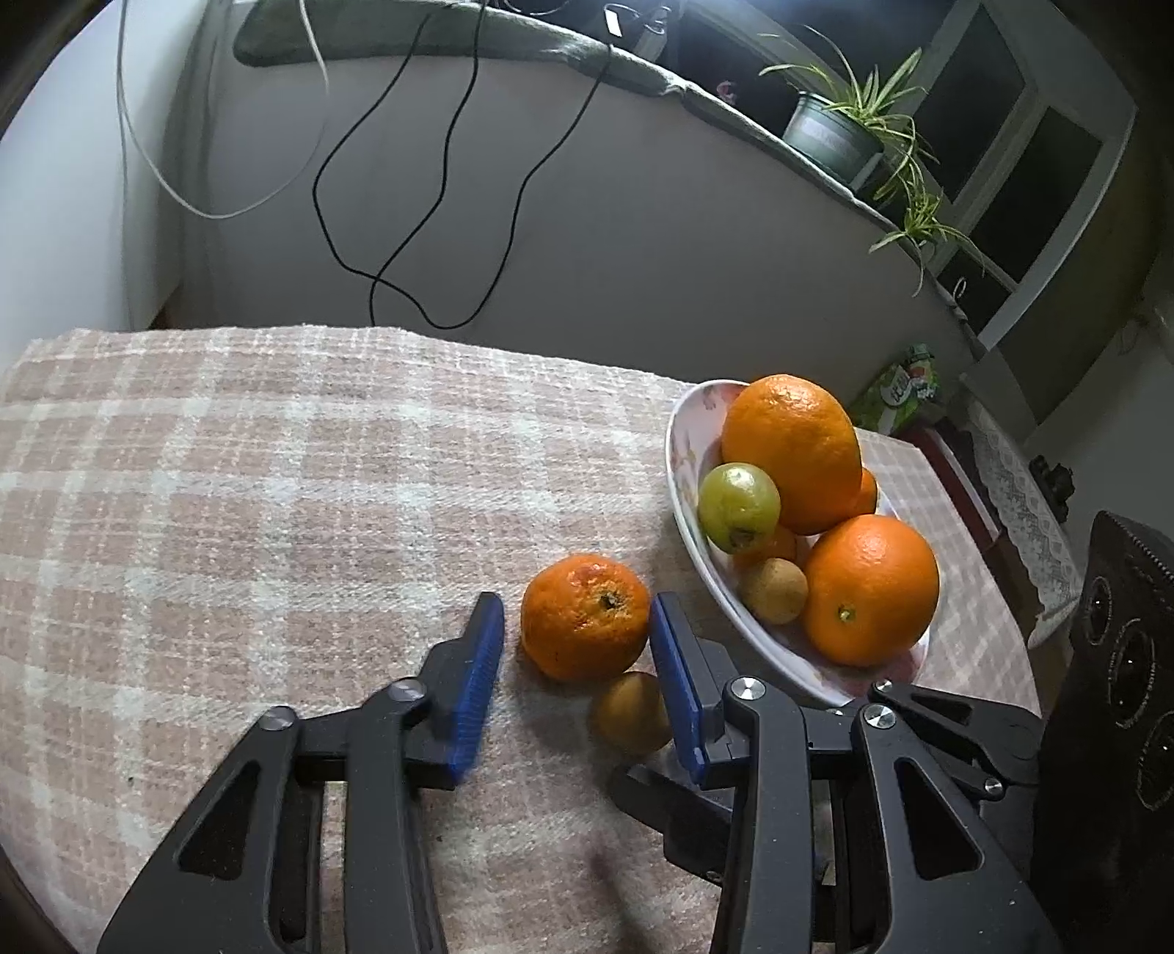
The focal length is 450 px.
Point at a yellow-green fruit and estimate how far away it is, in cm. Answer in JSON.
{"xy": [772, 588], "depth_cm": 15.1}
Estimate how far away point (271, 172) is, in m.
0.269
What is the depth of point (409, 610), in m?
0.128
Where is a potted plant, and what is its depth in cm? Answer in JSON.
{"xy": [829, 137], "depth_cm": 41.8}
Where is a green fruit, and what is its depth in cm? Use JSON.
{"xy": [739, 505], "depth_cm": 15.1}
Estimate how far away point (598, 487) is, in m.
0.191
